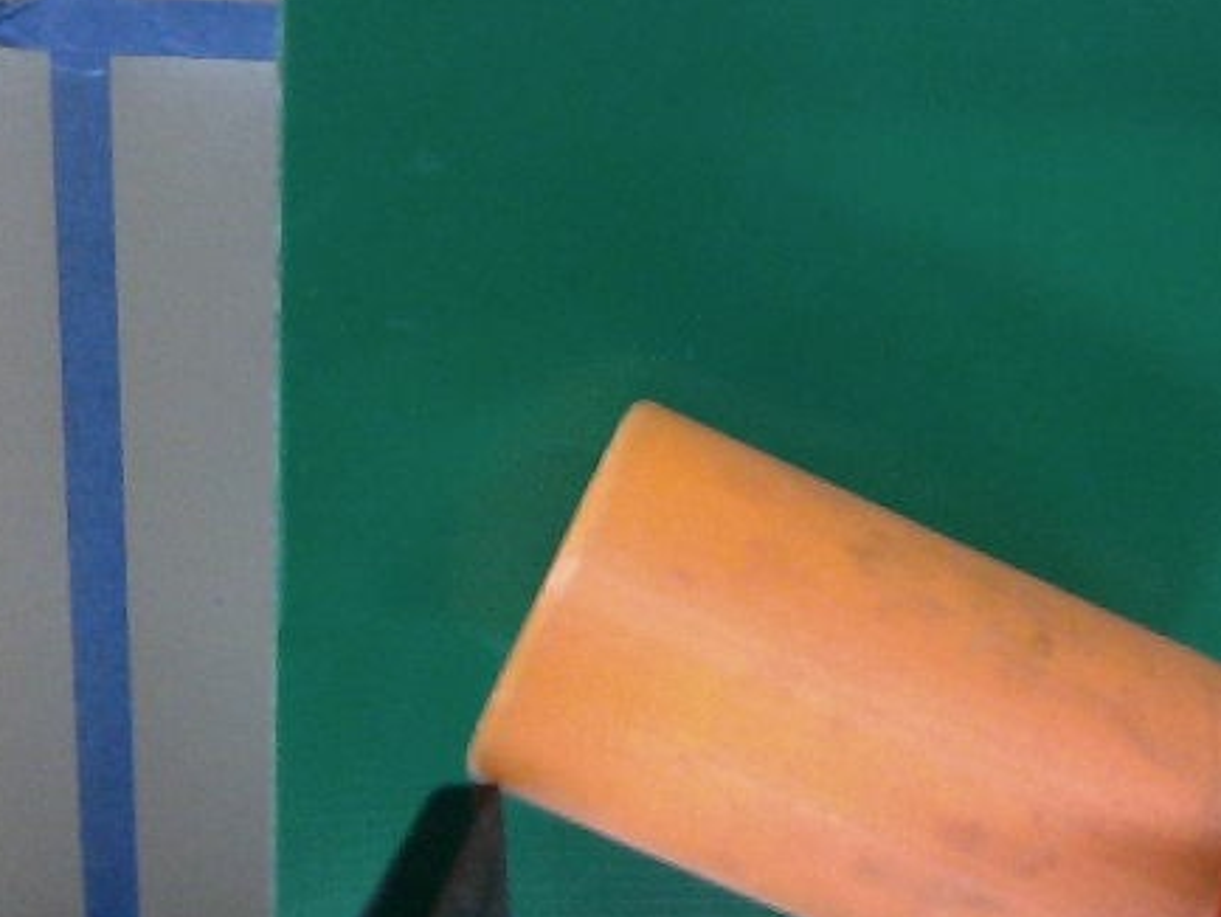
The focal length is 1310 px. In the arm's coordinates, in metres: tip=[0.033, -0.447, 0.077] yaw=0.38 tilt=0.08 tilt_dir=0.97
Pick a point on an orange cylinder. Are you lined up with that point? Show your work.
Orange cylinder: pixel (769, 682)
Going straight down, the gripper lands at: (892, 808)
Error right in the picture ≈ -0.015 m
Error up in the picture ≈ 0.023 m
Picture right, in the arm's axes = (cos(yaw), sin(yaw)) = (cos(0.38), sin(0.38)) = (0.929, 0.371)
Picture up, in the arm's axes = (-sin(yaw), cos(yaw)) = (-0.371, 0.929)
Move = error right · picture right + error up · picture up = -0.015 · (0.929, 0.371) + 0.023 · (-0.371, 0.929) = (-0.022, 0.016) m
New position = tip + move = (0.033, -0.447) + (-0.022, 0.016) = (0.011, -0.431) m
Distance to move = √((-0.022)² + 0.016²) = 0.027 m
Lined up (within 0.02 m)? 0.027 ≥ 0.02, so no
